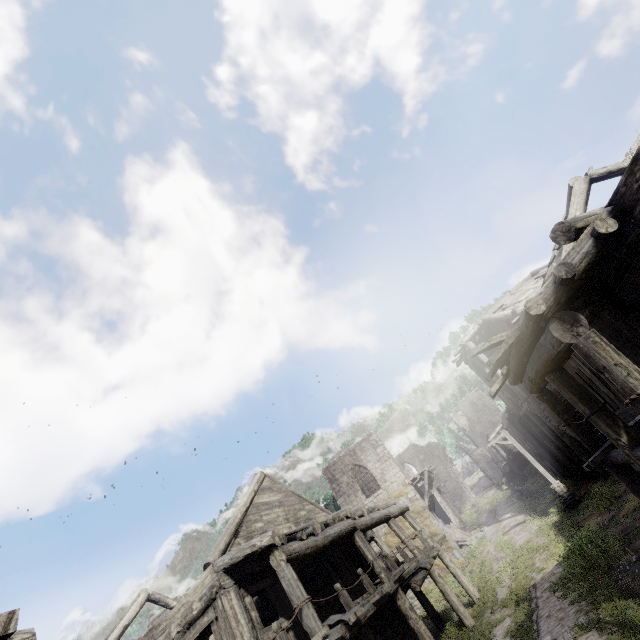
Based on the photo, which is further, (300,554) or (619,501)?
(619,501)

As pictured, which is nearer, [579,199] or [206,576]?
[206,576]

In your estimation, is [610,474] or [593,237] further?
[610,474]

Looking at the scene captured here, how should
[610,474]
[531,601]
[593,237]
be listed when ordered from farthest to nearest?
[610,474] → [531,601] → [593,237]

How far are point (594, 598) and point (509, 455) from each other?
4769cm

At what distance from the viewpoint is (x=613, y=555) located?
9.28 m

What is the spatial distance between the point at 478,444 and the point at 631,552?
138 feet

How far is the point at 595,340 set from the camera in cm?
502

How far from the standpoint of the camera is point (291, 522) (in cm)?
1401

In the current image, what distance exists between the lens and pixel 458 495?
44.9 m

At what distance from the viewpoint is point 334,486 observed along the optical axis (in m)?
28.6

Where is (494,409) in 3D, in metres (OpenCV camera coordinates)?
(25.90, 13.29, 47.50)

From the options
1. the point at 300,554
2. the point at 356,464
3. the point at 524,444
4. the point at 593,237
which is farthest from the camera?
the point at 524,444

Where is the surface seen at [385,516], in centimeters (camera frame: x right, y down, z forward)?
(311, 932, 1518)

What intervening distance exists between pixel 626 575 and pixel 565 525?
8890mm

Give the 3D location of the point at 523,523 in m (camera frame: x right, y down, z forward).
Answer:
(13.27, 13.27, 20.86)

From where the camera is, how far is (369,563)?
1161 cm

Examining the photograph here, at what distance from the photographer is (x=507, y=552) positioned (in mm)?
17516

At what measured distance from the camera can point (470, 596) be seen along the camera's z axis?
49.2 ft

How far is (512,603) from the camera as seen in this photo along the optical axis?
1108cm

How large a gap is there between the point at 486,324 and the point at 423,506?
49.7 feet

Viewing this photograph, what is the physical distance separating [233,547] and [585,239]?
1329 cm

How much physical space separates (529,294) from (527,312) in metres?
16.8
